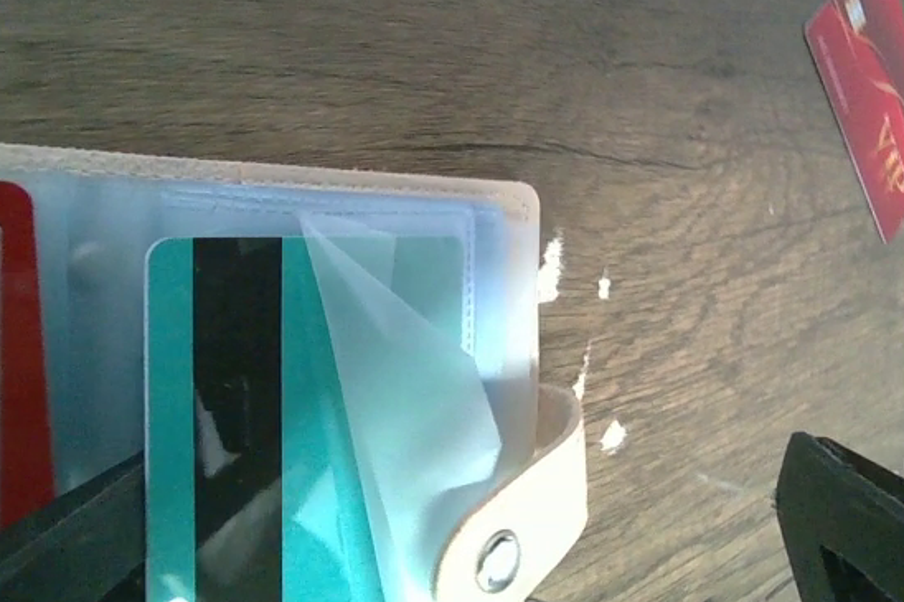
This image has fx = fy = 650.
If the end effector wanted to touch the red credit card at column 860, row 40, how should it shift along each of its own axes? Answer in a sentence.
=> The fingertips will meet the red credit card at column 860, row 40 after a gripper-frame move of 12 cm right, 4 cm up and 14 cm forward.
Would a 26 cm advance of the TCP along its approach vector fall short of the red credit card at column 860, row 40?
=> No.
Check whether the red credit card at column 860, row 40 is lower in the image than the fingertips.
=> No.
